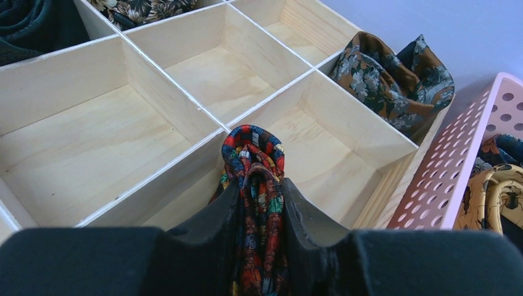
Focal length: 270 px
is there a wooden organizer here
Return JSON.
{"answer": true}

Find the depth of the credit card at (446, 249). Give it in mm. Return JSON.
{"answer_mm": null}

